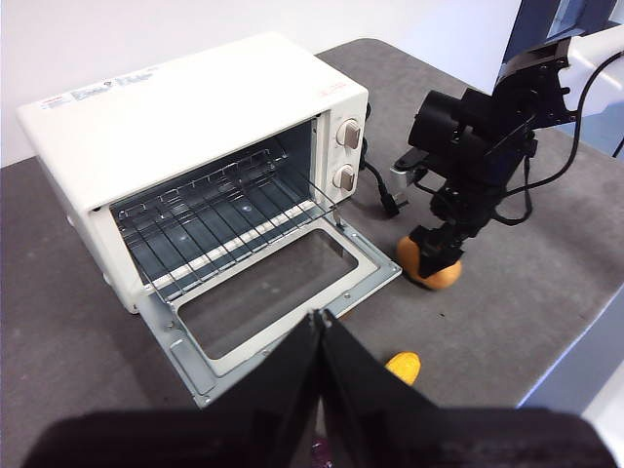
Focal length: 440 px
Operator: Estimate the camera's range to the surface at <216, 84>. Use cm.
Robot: Seen from the camera, the surface at <216, 84> lies at a depth of 54.4cm.
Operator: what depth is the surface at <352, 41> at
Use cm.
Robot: From the viewpoint of this photo, the surface at <352, 41> is 109.8cm away.
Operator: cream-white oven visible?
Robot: yes
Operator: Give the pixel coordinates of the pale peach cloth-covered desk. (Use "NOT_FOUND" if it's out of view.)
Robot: NOT_FOUND
